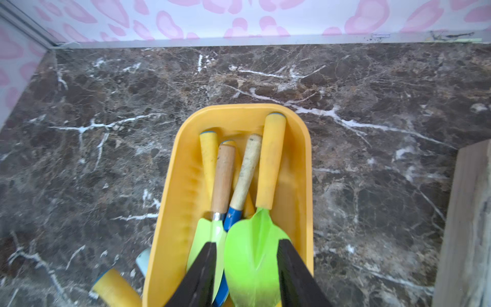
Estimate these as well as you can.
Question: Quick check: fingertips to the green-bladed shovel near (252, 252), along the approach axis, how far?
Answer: 5.0 centimeters

